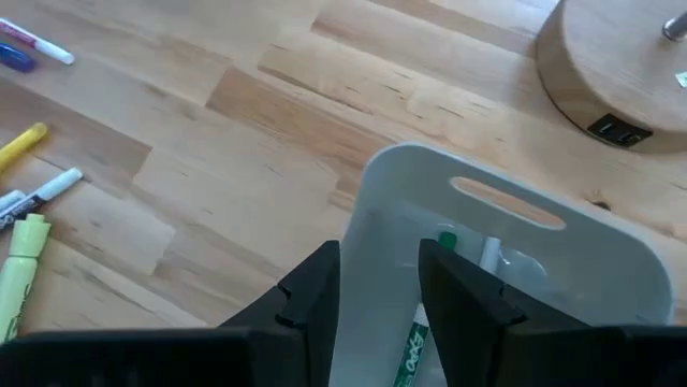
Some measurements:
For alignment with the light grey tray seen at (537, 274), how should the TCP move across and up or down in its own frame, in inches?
Right: 4.2 in and down: 2.6 in
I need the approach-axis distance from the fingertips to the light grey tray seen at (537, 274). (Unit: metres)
About 0.088 m
